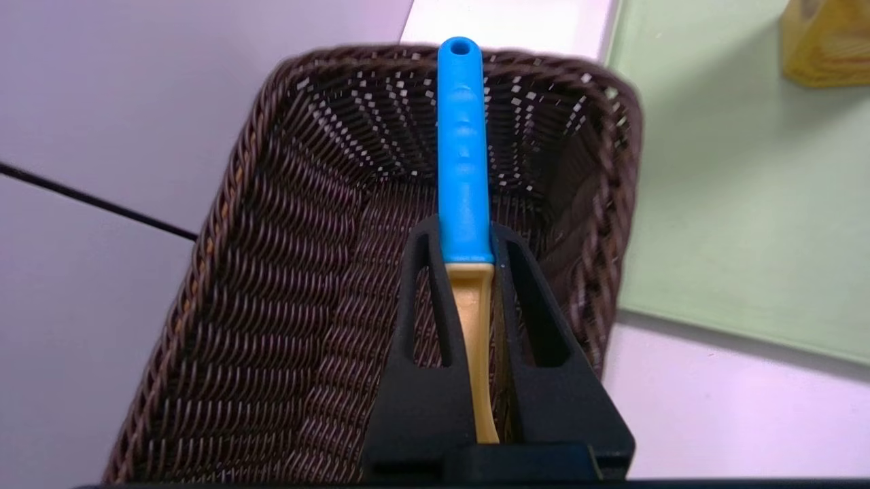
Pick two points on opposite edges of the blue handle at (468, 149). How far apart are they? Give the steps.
Physical size ~ 1.4 cm
Opposite edges: (437, 151), (486, 149)
Size in pixels = sqrt((486 - 437)**2 + (151 - 149)**2) = 49 px
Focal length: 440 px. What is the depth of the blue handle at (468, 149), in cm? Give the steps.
Distance = focal length * physical size / size in pixels = 440 * 1.4 / 49 = 12.6 cm
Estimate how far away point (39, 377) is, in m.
0.176
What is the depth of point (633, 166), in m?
0.175
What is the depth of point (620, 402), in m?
0.239
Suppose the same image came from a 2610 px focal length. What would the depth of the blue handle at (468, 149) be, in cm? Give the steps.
Distance = focal length * physical size / size in pixels = 2610 * 1.4 / 49 = 74.6 cm
